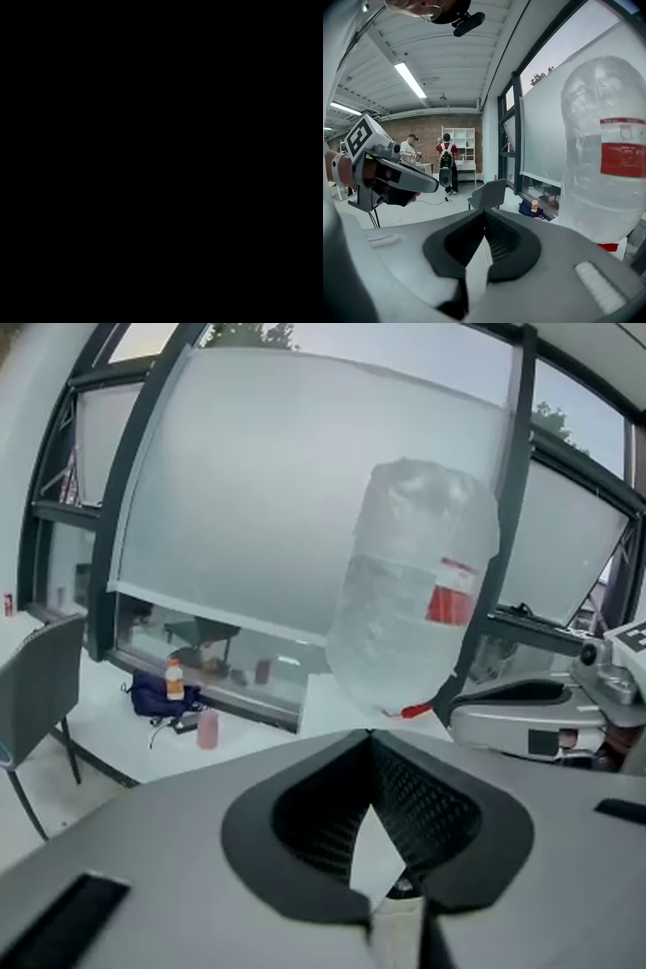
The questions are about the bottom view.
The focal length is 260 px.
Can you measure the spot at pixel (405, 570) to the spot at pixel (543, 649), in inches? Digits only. 39.7
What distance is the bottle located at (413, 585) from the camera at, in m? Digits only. 0.366
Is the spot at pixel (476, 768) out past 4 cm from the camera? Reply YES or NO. YES
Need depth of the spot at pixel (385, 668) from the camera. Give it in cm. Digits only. 43.2
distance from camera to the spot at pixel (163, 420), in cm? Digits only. 90.1
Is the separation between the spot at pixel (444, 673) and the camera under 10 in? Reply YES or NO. NO
